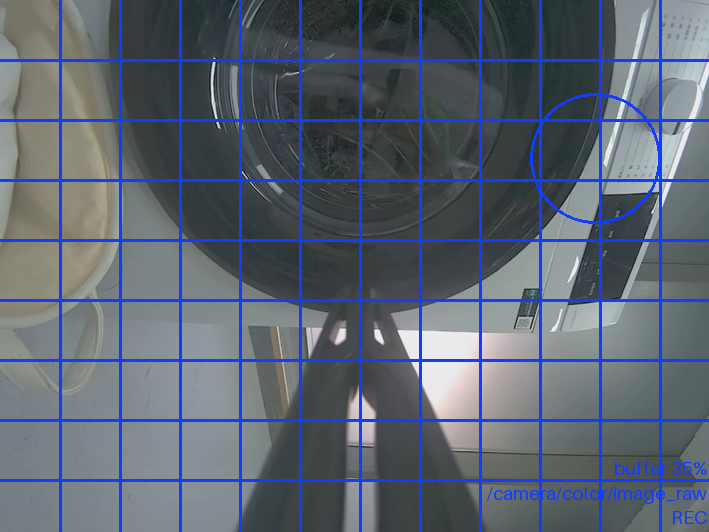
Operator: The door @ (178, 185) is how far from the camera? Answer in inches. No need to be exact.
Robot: 17 inches
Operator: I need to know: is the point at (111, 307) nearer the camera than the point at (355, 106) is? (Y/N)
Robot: N
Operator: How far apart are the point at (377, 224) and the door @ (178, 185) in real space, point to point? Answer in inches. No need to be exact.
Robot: 9 inches
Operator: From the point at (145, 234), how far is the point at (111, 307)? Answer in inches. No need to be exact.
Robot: 7 inches
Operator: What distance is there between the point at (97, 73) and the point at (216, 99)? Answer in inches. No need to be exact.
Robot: 5 inches
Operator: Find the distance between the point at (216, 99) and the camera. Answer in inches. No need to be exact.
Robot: 16 inches
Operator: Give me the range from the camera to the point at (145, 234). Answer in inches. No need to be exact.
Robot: 20 inches
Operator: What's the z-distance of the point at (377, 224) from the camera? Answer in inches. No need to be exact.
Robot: 18 inches
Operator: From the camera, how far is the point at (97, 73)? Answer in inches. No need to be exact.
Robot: 15 inches
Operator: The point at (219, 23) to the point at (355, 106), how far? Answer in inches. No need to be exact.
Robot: 7 inches
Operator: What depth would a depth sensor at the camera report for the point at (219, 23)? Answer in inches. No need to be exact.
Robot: 15 inches
